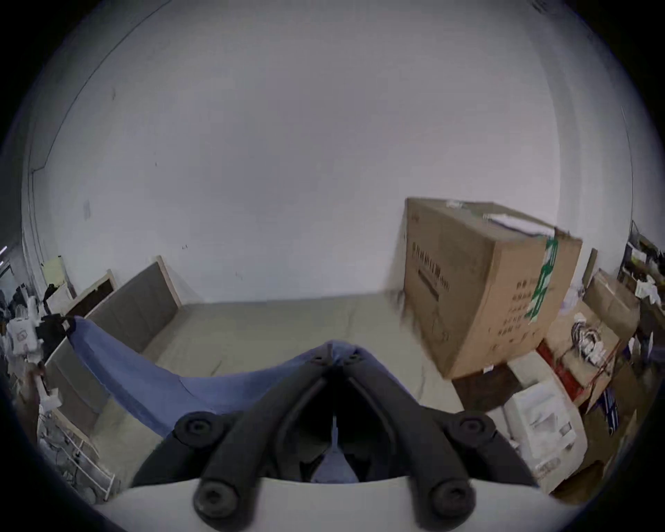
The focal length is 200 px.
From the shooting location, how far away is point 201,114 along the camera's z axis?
66.1 cm

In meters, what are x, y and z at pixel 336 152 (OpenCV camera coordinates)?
(0.018, -0.506, 0.780)

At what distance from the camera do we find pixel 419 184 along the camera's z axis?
827mm

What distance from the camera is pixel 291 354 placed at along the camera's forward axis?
74.2 cm

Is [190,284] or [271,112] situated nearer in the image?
[271,112]

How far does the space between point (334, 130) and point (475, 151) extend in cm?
72.2

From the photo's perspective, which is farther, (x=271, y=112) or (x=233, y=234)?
(x=233, y=234)

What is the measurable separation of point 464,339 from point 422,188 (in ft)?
2.289

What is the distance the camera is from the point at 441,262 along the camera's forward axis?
612mm

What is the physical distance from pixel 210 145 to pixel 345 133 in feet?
2.226

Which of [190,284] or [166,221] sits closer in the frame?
[166,221]

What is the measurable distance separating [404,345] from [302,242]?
26.27 inches

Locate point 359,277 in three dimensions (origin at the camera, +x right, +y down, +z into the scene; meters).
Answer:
(0.147, 0.060, 1.051)

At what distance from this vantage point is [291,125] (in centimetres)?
72.3

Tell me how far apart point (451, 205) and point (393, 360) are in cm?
67.8

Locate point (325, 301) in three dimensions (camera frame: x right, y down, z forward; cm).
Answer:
(-4.1, 19.0, 106.7)

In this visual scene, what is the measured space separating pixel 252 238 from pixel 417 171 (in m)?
0.881

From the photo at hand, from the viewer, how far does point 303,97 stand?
65.9 centimetres

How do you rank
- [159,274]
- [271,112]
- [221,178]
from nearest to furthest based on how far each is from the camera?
[271,112] → [221,178] → [159,274]

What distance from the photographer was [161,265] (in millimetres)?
984

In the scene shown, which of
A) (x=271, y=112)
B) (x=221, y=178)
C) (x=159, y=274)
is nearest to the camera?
(x=271, y=112)

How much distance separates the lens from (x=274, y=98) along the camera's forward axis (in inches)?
25.90

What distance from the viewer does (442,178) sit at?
31.64 inches
